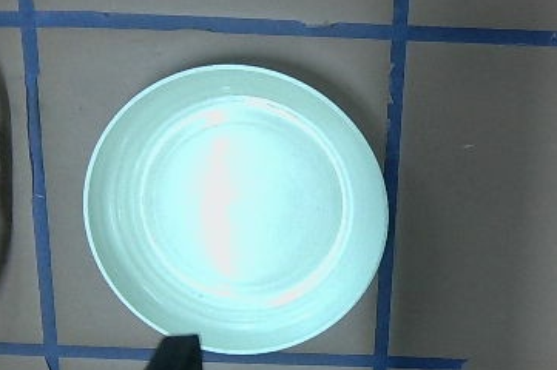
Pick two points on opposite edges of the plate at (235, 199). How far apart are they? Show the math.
True size: about 19.8 cm
Edges: (93, 154), (379, 263)
Apparent size = sqrt((379 - 93)^2 + (263 - 154)^2) = 306 px
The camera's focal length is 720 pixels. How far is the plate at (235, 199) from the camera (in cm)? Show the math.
Distance = focal length * true size / apparent size = 720 * 19.8 / 306 = 46.6 cm
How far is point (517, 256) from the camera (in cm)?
50.4
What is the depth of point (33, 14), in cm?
45.9
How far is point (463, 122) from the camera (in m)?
0.48
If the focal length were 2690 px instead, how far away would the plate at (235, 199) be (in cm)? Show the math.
Distance = focal length * true size / apparent size = 2690 * 19.8 / 306 = 174.1 cm
